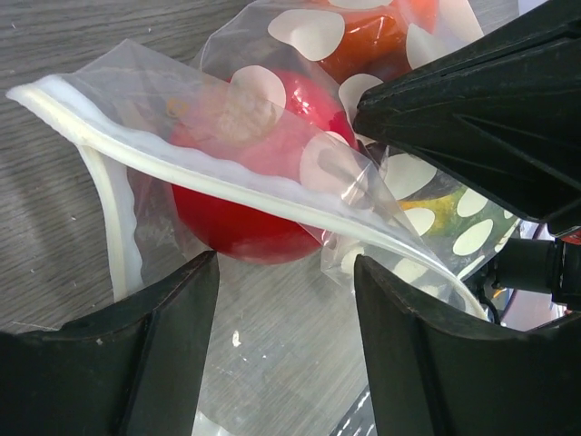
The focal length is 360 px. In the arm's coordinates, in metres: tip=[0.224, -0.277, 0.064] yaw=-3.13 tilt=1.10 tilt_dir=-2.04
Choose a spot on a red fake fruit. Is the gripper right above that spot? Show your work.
Red fake fruit: pixel (249, 235)
Where the gripper would land: (220, 253)
Offset right in the picture ~ -0.028 m (measured parallel to the ground, though from here the point appears right of the landing spot)
Offset up in the picture ~ 0.010 m
Picture right, in the arm's axes = (cos(yaw), sin(yaw)) = (cos(-3.13), sin(-3.13)) = (-1.000, -0.012)
Picture up, in the arm's axes = (-sin(yaw), cos(yaw)) = (0.012, -1.000)
Move = offset right * picture right + offset up * picture up = -0.028 * (-1.000, -0.012) + 0.010 * (0.012, -1.000) = (0.028, -0.010) m
Goal = tip + move = (0.224, -0.277) + (0.028, -0.010) = (0.252, -0.287) m
Distance to move = sqrt(0.028**2 + (-0.010)**2) = 0.030 m
Lined up (within 0.02 m)? 0.030 >= 0.02, so no
